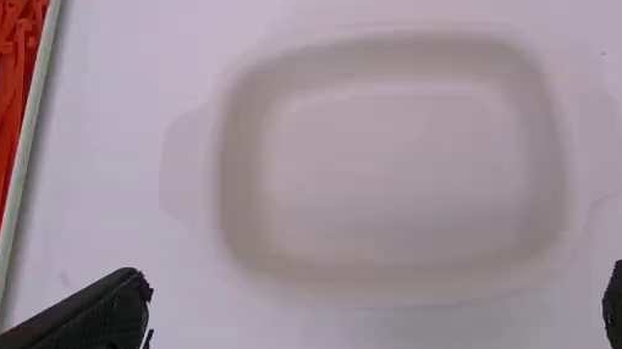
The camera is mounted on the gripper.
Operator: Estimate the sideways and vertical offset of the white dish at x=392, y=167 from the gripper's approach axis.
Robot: Right 9 millimeters; down 75 millimeters.
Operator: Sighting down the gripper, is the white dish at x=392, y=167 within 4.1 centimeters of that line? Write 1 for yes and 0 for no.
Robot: 0
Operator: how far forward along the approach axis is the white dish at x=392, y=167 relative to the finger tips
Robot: 167 millimeters.
